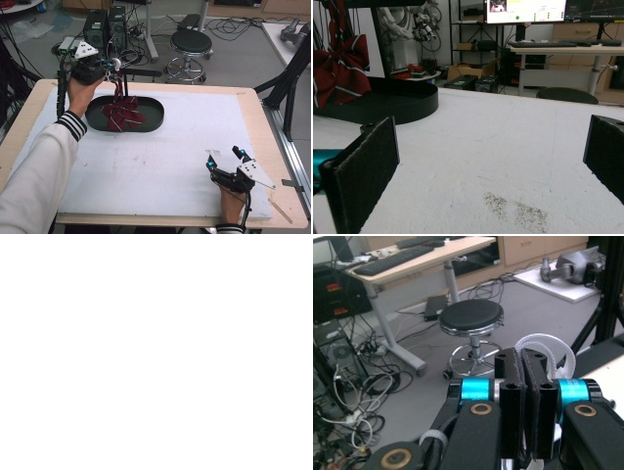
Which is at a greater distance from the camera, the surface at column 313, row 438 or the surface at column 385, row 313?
the surface at column 385, row 313
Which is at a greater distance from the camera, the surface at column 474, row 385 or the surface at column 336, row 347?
the surface at column 336, row 347
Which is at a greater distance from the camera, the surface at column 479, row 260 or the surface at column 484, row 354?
the surface at column 479, row 260
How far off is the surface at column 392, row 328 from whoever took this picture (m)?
around 2.24 m
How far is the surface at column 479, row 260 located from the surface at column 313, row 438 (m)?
around 2.17 m
